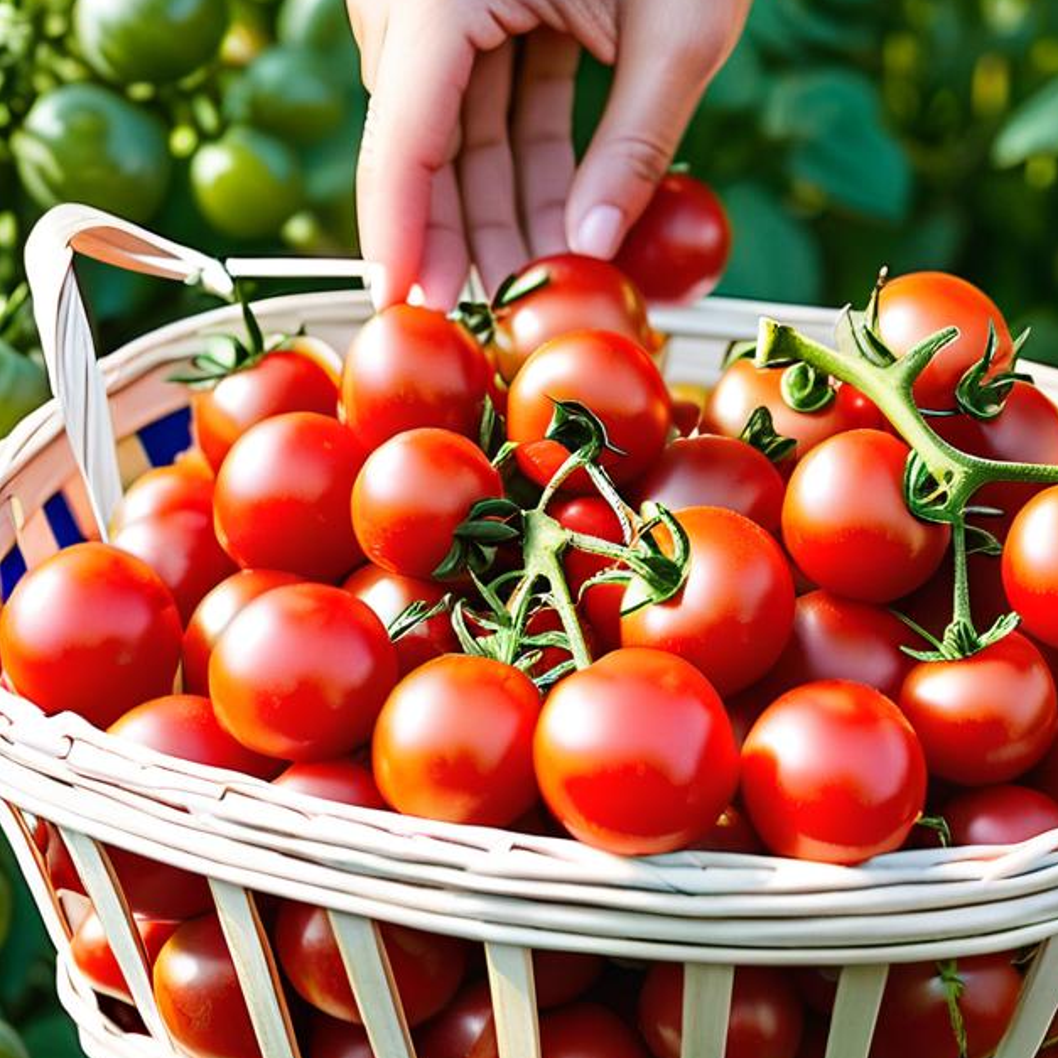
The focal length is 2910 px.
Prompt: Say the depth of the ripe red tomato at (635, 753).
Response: 63 cm

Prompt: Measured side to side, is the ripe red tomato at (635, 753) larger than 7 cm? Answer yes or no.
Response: No

